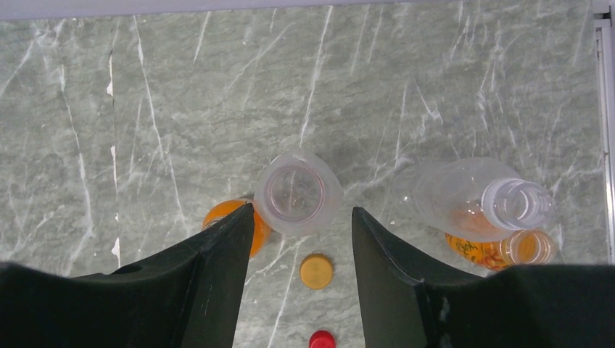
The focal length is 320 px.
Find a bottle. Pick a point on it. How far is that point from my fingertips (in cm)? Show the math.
Where the fingertips would meet: at (300, 212), depth ≈ 14.9 cm
Bottle: at (468, 196), depth ≈ 21.2 cm
Forward = object depth - fingertip depth = 21.2 - 14.9 = 6.3 cm
Right of the fingertips ≈ 11.1 cm
Down from the fingertips ≈ -0.3 cm
Distance = √(forward² + right² + down²) = √(6.3² + 11.1² + (-0.3)²) = 12.8 cm
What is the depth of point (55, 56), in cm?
38.0
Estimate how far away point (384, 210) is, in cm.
38.2
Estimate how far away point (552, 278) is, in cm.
3.4
